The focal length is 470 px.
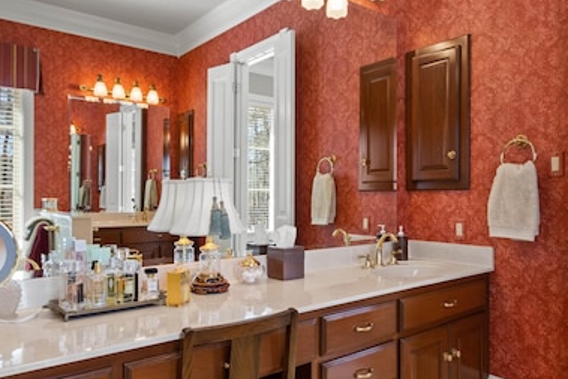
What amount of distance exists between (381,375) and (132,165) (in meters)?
1.38

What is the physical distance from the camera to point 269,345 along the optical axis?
1625 mm

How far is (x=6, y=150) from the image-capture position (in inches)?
69.3

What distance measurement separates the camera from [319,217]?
2600 millimetres

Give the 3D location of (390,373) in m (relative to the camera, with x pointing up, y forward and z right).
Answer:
(-0.81, 2.00, 0.47)

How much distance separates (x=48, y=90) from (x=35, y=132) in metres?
0.17

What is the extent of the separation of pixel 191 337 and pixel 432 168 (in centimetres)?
187

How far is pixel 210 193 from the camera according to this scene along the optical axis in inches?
86.7

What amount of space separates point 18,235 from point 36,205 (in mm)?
120

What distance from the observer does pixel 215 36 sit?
2.18m

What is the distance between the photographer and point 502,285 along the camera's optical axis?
96.2 inches

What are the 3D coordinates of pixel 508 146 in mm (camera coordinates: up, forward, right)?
(233, 2390, 1204)

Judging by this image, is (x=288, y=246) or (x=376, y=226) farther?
(x=376, y=226)

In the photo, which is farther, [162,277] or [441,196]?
[441,196]

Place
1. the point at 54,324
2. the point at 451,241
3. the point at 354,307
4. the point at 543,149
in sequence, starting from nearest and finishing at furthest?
1. the point at 54,324
2. the point at 354,307
3. the point at 543,149
4. the point at 451,241

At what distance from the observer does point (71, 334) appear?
1.43 metres

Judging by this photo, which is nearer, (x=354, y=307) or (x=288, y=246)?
(x=354, y=307)

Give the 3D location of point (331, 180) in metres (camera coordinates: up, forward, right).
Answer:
(0.05, 2.66, 0.28)

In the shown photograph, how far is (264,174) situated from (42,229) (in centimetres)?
101

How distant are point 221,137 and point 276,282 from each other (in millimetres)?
728

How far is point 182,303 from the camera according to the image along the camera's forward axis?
1760mm

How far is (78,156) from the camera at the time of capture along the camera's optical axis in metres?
1.91

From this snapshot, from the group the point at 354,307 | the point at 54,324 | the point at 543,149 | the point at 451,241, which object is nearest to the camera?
the point at 54,324
